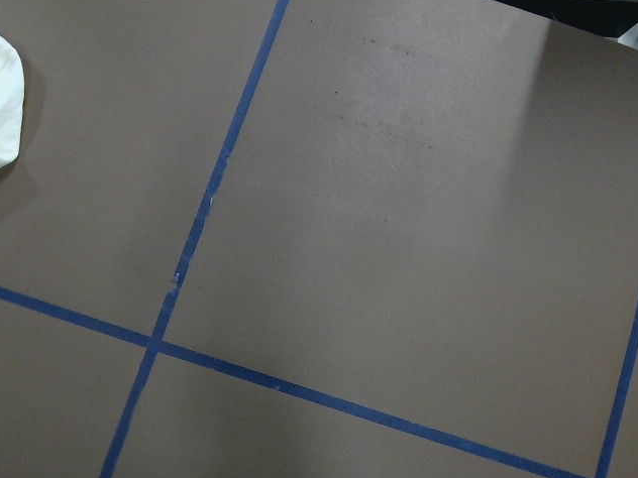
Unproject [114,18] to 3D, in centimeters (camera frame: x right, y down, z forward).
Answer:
(-18.8, -20.3, 42.7)

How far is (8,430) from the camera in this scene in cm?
38.6

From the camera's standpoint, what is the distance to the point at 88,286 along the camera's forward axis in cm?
40.1

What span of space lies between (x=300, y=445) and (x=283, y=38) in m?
0.361

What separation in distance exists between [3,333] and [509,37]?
1.717ft

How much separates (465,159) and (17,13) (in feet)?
1.416

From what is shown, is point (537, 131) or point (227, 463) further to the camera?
point (537, 131)

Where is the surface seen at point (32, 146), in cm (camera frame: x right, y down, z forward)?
(-25.3, -8.2, 41.2)

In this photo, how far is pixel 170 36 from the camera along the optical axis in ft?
1.401

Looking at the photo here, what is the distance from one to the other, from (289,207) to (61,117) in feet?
0.718

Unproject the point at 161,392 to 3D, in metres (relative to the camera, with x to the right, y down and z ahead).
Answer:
(-0.133, 0.130, 0.394)

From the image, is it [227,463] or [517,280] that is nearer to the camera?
[227,463]

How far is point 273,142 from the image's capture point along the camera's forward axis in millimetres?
420

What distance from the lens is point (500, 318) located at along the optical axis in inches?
16.18

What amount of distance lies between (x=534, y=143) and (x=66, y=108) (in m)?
0.426

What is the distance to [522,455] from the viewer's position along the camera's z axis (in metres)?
0.399

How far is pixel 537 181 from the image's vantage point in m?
0.425

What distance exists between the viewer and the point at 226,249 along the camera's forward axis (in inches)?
16.08

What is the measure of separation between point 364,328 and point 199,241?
16.3 centimetres

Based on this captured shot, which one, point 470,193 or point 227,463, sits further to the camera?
point 470,193

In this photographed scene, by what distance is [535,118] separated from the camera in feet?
1.415
